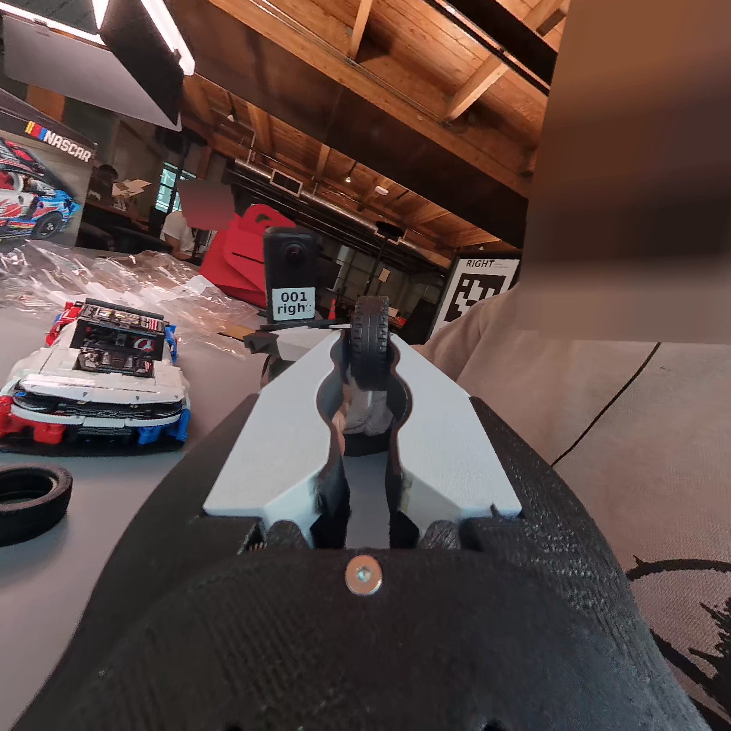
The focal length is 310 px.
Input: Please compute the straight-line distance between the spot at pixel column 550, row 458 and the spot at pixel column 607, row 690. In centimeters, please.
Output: 22.8 centimeters.
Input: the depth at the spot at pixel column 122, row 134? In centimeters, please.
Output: 475.0 centimeters.
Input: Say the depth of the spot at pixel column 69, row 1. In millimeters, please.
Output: 291 millimeters.
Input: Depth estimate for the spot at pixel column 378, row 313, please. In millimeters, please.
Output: 125 millimeters.
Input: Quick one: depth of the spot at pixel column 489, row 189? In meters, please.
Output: 4.087 meters.
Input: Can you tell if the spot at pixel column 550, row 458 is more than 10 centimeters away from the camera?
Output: Yes.
